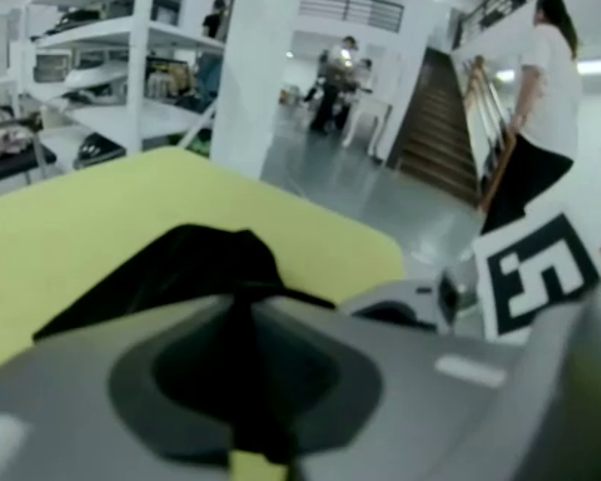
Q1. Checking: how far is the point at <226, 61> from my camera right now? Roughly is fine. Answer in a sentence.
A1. The point at <226, 61> sits about 74 cm away.

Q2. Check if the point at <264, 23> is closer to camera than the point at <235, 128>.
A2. yes

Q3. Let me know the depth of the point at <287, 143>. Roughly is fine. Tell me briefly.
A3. Roughly 243 cm.

